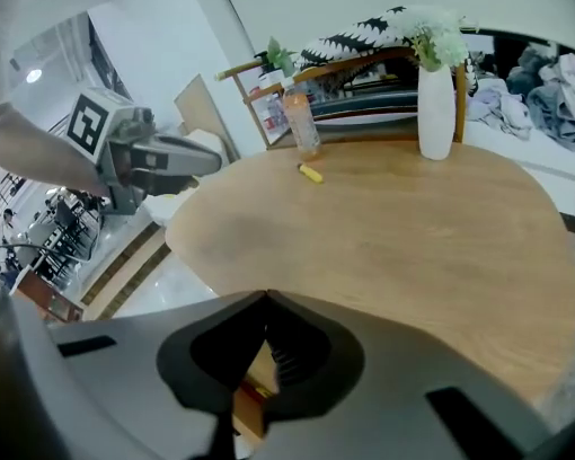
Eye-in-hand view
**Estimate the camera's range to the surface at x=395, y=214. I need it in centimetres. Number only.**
25.2

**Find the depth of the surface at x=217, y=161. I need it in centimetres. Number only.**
18.2

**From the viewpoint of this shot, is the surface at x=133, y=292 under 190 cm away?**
yes

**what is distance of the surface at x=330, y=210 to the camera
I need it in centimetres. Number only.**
30.8

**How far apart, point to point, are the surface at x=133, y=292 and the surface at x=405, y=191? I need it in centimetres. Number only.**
170.8

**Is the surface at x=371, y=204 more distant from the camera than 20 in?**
no

